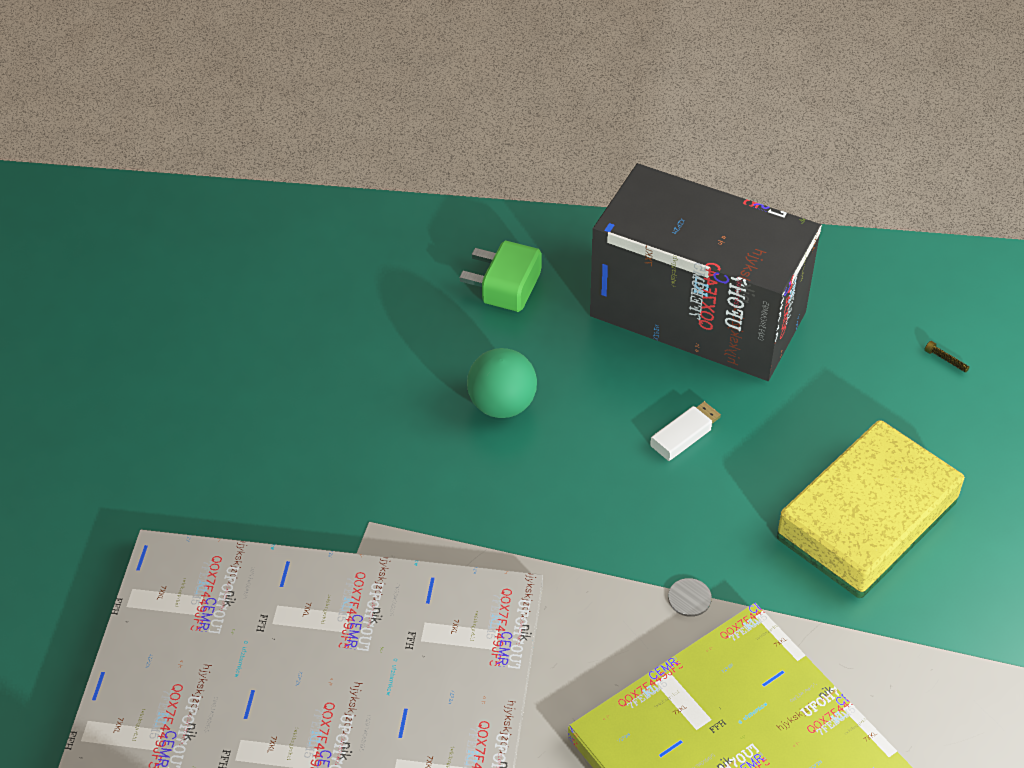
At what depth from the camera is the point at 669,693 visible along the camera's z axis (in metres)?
0.90

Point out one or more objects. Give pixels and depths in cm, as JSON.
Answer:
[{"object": "coin", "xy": [689, 597], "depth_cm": 94.6}, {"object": "box", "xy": [702, 270], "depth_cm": 100.5}]

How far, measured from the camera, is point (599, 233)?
3.363 feet

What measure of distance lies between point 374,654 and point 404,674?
0.83 inches

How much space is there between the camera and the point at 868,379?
3.443 feet

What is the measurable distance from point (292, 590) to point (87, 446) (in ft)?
0.58

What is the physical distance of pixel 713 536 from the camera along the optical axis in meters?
0.97

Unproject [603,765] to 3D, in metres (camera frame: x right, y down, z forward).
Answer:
(0.047, 0.198, 0.869)

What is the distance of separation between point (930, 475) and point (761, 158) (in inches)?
51.68

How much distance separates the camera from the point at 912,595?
0.95 metres

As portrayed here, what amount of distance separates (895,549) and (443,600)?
0.26 meters

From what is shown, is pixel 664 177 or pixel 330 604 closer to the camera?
pixel 330 604

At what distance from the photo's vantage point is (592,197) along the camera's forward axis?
2185 mm

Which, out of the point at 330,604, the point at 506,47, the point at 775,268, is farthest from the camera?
the point at 506,47

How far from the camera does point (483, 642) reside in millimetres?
917

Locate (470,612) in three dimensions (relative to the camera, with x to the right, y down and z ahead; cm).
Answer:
(-2.3, 12.7, 93.0)

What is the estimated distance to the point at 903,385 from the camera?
1.05m

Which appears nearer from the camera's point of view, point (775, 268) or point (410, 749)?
point (410, 749)
